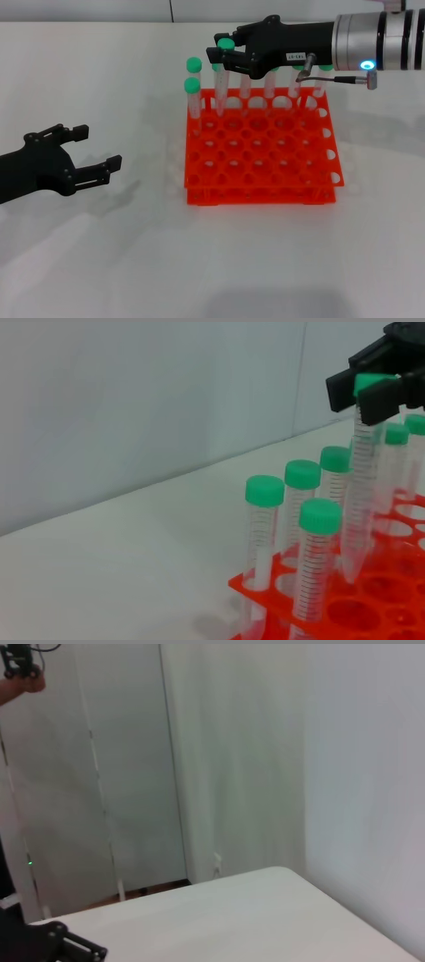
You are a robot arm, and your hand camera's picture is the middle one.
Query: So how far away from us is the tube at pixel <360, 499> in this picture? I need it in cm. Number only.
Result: 34.8
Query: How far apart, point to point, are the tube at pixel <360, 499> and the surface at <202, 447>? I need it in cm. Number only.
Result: 29.5
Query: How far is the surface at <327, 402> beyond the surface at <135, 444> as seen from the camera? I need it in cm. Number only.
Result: 19.5
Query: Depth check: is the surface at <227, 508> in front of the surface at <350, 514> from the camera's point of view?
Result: no
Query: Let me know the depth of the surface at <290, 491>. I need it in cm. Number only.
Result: 34.9
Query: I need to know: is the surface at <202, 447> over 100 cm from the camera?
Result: no
